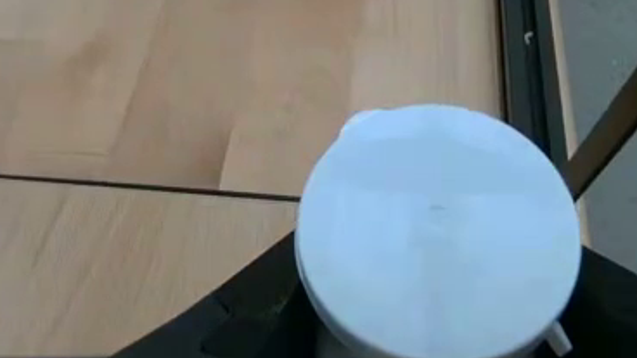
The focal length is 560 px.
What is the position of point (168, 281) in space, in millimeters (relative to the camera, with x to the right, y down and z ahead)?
(-39, 27, 155)

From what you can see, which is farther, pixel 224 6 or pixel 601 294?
pixel 224 6

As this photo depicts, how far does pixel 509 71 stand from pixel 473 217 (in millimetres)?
155

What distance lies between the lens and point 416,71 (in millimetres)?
234

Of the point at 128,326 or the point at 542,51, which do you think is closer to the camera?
the point at 128,326

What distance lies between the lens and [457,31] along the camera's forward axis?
241 mm

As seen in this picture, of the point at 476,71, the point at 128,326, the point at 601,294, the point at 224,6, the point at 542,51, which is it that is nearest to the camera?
the point at 601,294

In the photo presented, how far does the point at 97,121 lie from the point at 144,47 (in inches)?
1.56

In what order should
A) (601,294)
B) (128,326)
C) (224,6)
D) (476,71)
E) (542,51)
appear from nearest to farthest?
(601,294)
(128,326)
(542,51)
(476,71)
(224,6)

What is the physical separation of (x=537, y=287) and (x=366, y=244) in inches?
0.89

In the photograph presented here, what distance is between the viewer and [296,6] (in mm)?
253

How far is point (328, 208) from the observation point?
0.08 metres

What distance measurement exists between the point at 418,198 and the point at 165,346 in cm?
3.7

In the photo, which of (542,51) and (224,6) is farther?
(224,6)

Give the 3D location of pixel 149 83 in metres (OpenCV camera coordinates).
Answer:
(-0.070, -0.040, 0.239)

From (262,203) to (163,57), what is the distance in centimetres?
11.3

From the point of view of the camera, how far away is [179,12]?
10.02 inches

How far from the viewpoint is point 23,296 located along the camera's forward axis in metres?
0.16

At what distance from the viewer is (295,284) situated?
0.08m

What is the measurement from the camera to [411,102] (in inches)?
8.94

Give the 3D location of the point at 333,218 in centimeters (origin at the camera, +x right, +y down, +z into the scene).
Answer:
(0.2, 0.5, 7.7)

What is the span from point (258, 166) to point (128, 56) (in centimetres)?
8.1

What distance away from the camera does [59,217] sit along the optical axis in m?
0.16
